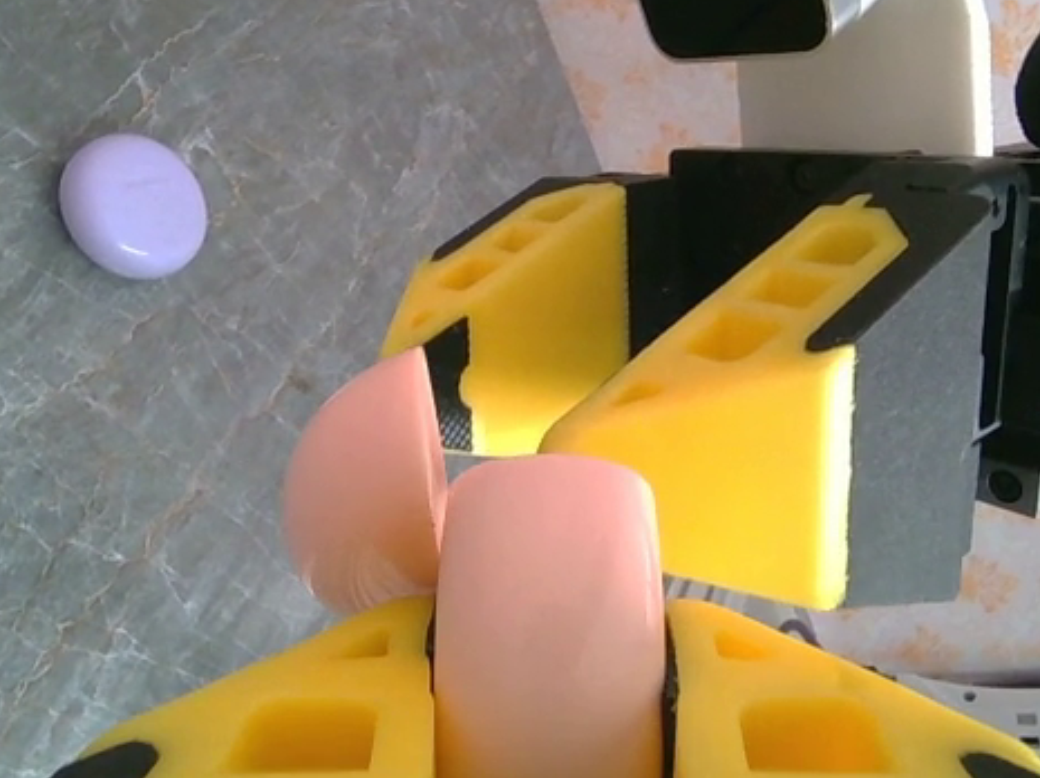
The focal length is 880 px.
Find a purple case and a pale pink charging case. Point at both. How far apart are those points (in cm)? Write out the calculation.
Purple case: pixel (133, 204), depth ≈ 28.6 cm
Pale pink charging case: pixel (551, 644), depth ≈ 7.0 cm
Gap in the image plane ≈ 14.9 cm
Depth gap = 28.6 - 7.0 = 21.6 cm
Total distance = sqrt(gap in the image plane^2 + depth gap^2) = sqrt(14.9^2 + 21.6^2) = 26.2 cm
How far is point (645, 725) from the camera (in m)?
0.069
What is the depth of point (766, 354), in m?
0.107
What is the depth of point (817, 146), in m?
0.174
